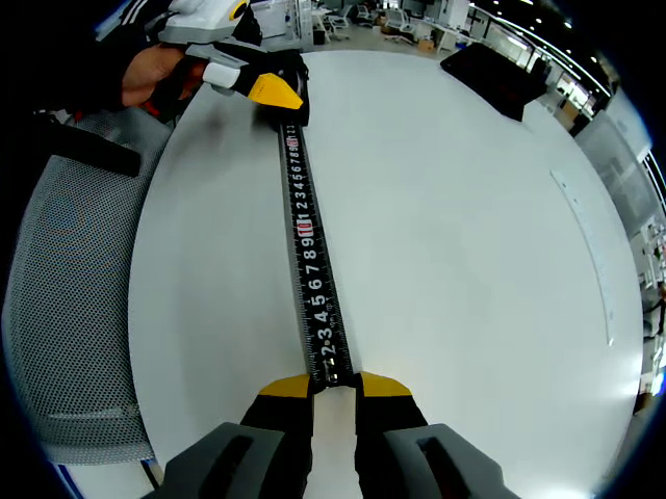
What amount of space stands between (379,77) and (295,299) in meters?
0.37

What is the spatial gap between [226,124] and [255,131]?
6.0 centimetres

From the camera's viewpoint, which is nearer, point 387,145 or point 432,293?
point 432,293

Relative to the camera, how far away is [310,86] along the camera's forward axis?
25.1cm

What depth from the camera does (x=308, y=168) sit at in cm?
16.0

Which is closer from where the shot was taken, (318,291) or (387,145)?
(318,291)

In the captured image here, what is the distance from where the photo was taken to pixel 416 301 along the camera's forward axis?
0.13 metres

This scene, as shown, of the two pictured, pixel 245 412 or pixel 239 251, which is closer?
pixel 245 412

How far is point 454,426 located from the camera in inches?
4.10

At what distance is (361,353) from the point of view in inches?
4.92

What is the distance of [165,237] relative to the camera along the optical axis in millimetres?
152

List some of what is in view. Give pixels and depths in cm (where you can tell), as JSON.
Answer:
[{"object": "grey mesh chair", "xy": [73, 313]}, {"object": "case", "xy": [295, 80], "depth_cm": 16.9}]

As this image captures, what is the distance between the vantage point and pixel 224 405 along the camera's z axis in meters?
0.11

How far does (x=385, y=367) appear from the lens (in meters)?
0.12

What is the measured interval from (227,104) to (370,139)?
0.23m

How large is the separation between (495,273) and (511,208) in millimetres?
79

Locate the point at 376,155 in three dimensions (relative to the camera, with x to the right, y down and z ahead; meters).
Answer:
(0.036, -0.098, 0.179)

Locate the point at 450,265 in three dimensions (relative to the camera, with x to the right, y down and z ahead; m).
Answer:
(0.081, 0.001, 0.142)
